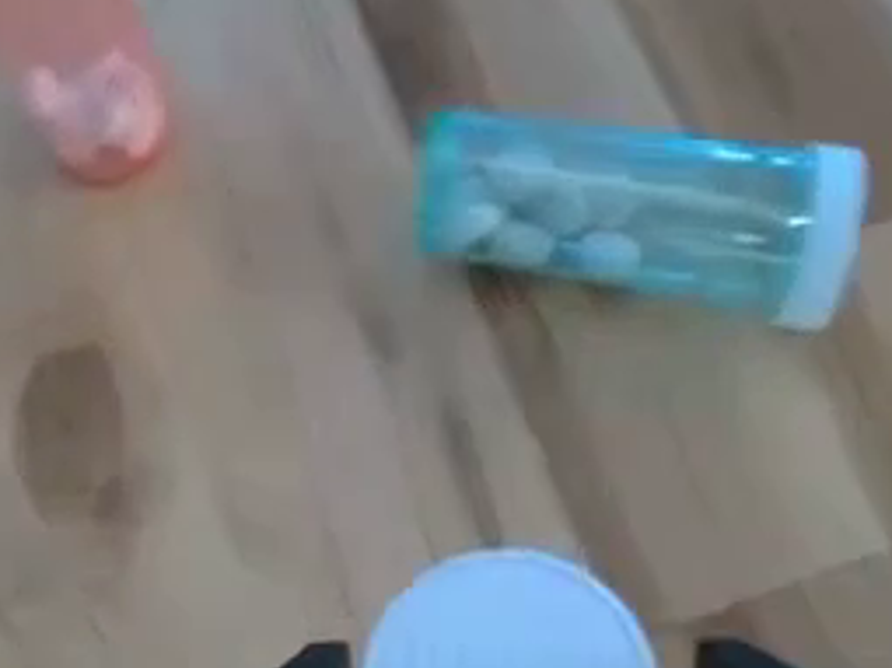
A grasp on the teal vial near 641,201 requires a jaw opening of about 0.024 m.
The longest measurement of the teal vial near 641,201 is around 0.064 m.
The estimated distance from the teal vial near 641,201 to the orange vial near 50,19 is 0.088 m.
